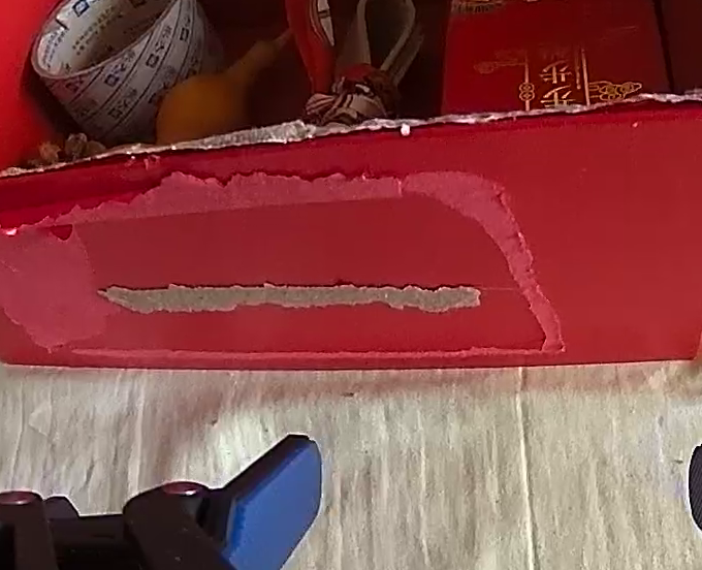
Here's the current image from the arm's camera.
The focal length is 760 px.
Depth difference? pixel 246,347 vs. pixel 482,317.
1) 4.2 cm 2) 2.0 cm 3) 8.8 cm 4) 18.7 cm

1

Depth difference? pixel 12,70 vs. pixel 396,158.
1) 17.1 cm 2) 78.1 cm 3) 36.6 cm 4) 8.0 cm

1

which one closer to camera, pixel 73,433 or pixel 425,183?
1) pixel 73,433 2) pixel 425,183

2

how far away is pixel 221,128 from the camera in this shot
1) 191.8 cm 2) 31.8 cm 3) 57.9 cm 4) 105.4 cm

2

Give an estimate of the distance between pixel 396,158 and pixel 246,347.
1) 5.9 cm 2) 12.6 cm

2

